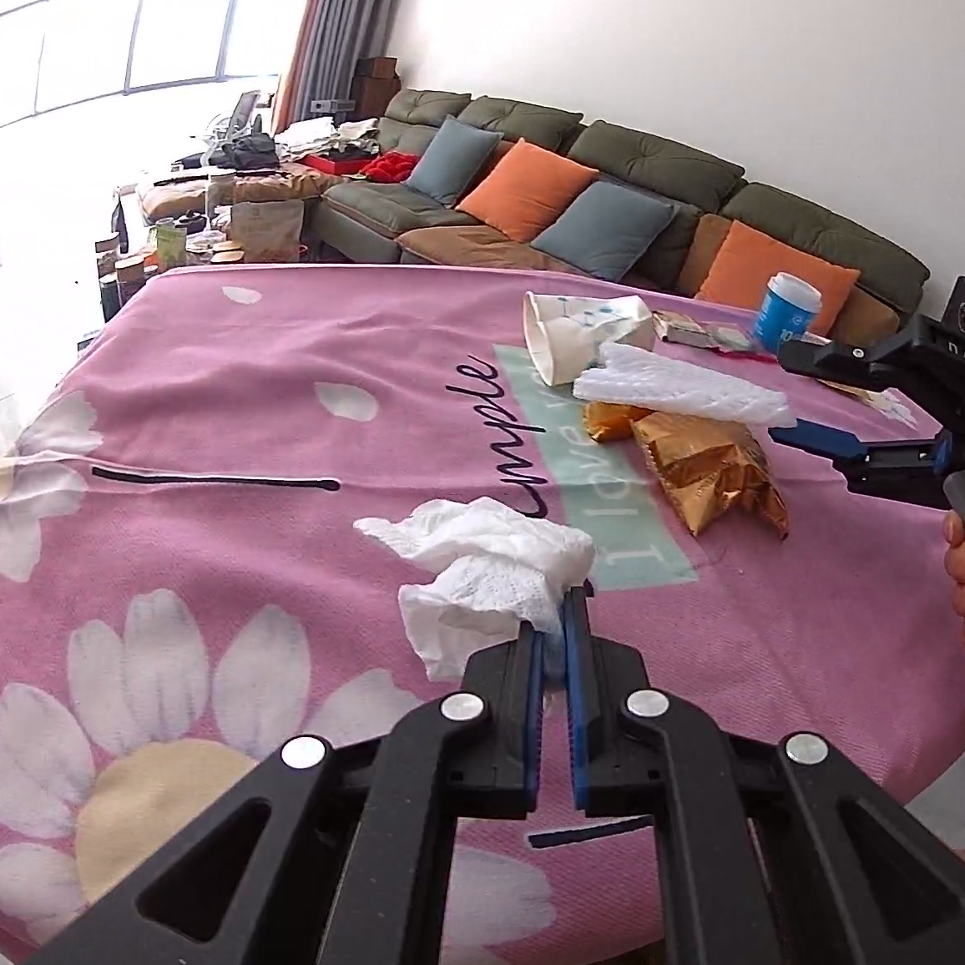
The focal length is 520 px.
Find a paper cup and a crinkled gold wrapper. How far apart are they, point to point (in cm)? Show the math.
Paper cup: pixel (583, 335), depth: about 29.6 cm
Crinkled gold wrapper: pixel (712, 468), depth: about 23.5 cm
Offset across the image: about 9.8 cm
Depth offset = 29.6 - 23.5 = 6.1 cm
Straight-line distance = sqrt(offset across the image^2 + depth offset^2) = sqrt(9.8^2 + 6.1^2) = 11.5 cm
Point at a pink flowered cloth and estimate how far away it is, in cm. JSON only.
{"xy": [228, 452], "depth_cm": 18.3}
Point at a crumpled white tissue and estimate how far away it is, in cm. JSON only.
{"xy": [491, 578], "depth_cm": 11.9}
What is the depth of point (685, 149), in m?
1.525
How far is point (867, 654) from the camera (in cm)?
19.5
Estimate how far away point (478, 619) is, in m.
0.113
